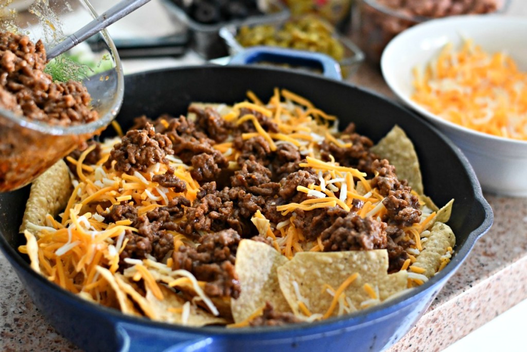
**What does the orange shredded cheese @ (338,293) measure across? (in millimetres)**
3 mm

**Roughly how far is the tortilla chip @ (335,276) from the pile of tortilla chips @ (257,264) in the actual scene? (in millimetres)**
46 mm

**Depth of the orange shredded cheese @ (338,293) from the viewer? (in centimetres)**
46.3 cm

